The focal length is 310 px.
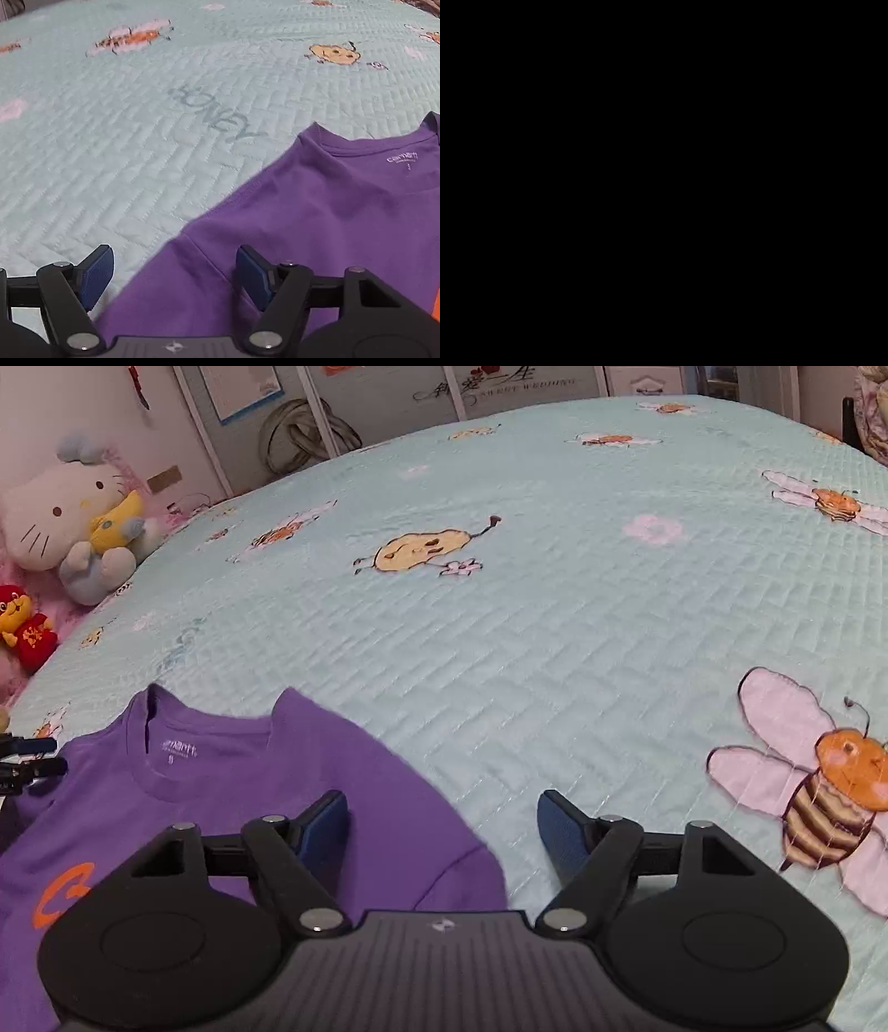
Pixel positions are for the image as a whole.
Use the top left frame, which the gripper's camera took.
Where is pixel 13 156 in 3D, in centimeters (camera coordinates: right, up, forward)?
(-19.2, 2.0, 24.2)

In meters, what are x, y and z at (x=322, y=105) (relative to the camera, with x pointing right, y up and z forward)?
(0.110, 0.076, 0.307)

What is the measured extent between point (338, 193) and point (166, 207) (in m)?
0.117

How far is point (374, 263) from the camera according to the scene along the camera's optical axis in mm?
162

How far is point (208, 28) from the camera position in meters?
0.479

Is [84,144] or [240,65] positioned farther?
[240,65]

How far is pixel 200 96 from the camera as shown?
0.314 m

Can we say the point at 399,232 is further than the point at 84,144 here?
No

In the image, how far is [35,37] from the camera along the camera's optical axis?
1.710 feet

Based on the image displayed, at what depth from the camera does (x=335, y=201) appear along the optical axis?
19.2cm

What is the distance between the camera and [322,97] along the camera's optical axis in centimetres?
31.9

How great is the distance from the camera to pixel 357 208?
0.189 m

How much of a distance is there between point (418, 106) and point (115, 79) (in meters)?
0.382

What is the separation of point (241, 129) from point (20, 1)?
1868mm

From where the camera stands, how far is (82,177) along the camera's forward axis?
0.225 metres

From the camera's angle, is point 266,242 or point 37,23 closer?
point 266,242

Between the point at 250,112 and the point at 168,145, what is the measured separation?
0.089m
